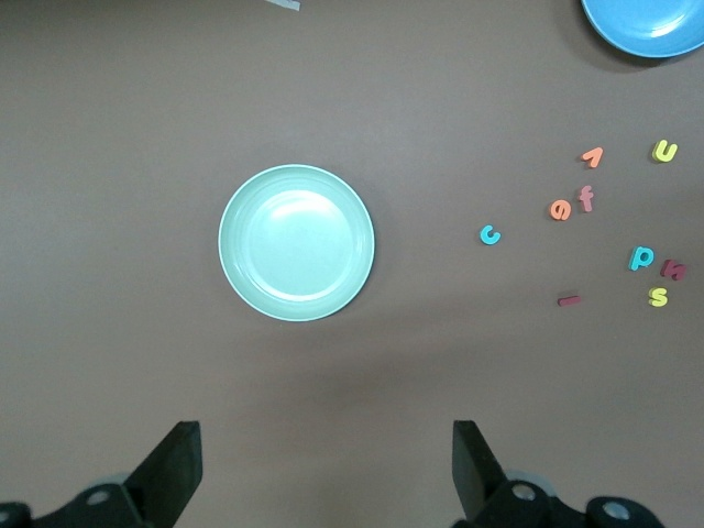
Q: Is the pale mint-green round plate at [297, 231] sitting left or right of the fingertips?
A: Left
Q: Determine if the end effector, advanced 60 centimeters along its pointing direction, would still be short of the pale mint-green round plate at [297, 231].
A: No
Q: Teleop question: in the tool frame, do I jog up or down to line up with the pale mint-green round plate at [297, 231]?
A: Up
